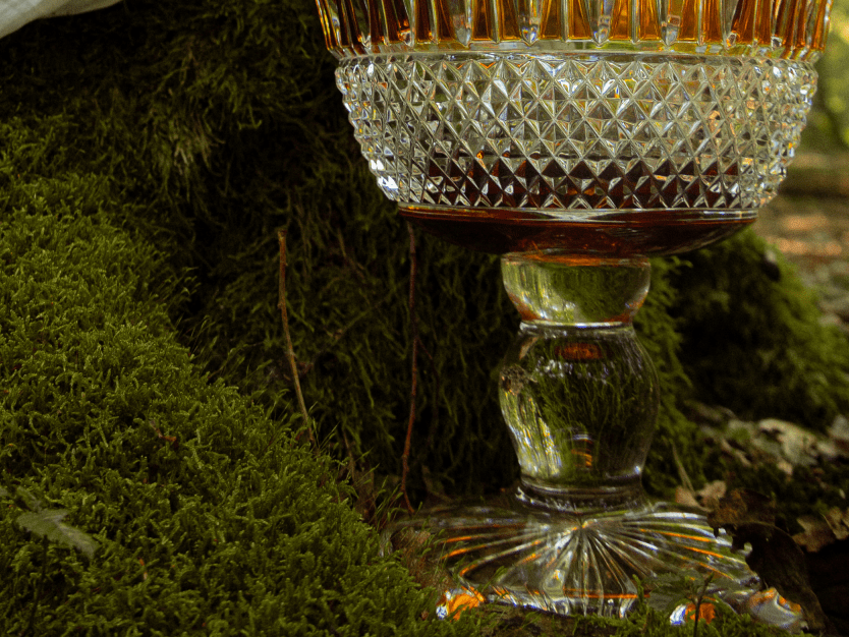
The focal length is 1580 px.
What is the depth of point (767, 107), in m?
0.359
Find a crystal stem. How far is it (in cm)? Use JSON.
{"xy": [578, 383], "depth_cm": 36.0}
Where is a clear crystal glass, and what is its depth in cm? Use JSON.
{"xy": [575, 65], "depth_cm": 34.2}
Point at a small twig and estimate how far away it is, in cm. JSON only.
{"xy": [412, 377], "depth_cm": 43.1}
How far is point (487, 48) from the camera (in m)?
0.349
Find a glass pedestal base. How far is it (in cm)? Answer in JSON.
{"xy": [593, 558], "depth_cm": 36.0}
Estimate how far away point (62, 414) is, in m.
0.340
